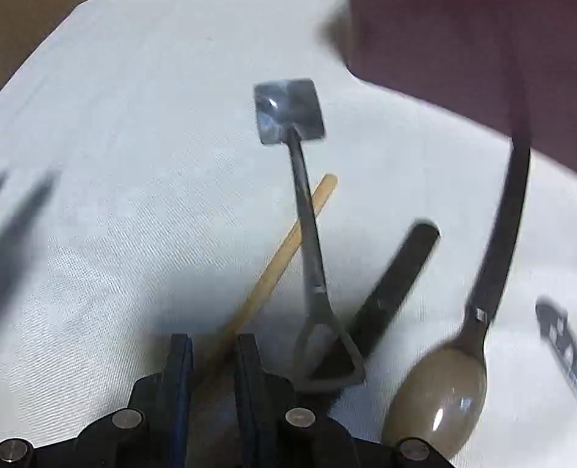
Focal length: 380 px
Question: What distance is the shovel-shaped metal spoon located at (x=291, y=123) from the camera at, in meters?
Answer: 0.179 meters

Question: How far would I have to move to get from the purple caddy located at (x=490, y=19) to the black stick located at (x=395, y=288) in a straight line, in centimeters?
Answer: 12.5 centimeters

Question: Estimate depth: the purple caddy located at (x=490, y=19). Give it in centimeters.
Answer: 13.0 centimeters

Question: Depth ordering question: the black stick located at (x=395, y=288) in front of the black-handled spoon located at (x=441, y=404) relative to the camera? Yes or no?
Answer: no

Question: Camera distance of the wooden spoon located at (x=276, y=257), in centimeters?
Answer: 14.4 centimeters

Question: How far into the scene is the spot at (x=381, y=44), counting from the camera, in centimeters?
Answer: 17.3 centimeters

